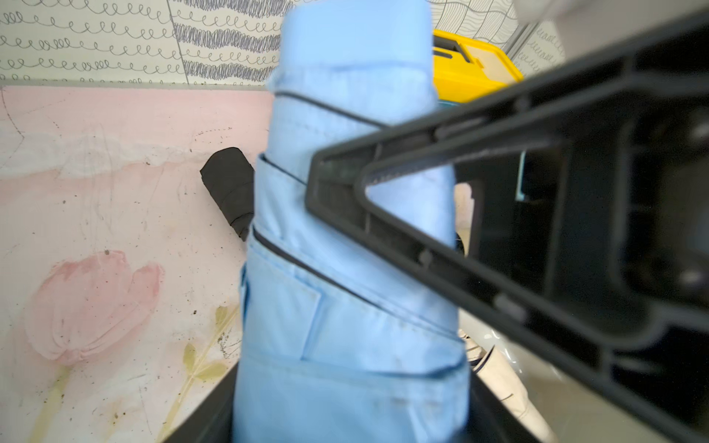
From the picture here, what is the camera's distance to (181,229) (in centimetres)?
32.2

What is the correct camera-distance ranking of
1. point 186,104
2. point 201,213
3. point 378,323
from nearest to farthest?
point 378,323, point 201,213, point 186,104

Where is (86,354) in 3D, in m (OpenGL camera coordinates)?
(-0.255, -0.126, -0.240)

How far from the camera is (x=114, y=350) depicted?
0.809 ft

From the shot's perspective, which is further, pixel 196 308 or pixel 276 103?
pixel 196 308

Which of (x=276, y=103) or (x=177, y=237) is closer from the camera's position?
(x=276, y=103)

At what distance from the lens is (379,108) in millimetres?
63

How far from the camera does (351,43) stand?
0.065 meters

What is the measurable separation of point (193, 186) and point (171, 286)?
13.6 cm

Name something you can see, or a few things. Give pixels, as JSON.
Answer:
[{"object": "black folded umbrella", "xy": [229, 191]}]

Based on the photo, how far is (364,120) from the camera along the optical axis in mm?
63

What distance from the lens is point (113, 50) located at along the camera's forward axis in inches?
15.57

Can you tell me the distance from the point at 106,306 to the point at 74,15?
1.272 feet

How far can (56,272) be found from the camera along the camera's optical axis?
0.265 metres

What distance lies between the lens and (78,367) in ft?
0.769

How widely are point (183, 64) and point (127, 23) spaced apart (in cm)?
8.3

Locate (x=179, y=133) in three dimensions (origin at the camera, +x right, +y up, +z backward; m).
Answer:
(-0.269, 0.122, -0.394)

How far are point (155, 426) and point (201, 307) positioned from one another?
0.333 feet
